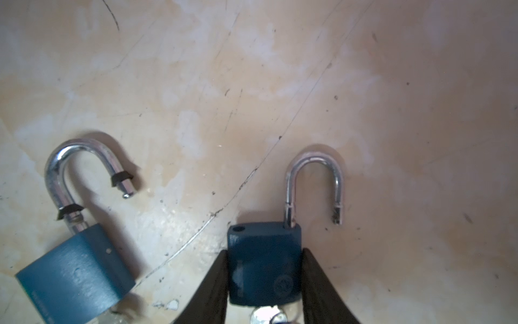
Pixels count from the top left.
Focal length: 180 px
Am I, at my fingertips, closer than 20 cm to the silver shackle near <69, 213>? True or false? True.
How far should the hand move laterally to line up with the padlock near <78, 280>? Roughly 0.091 m left for the padlock near <78, 280>.
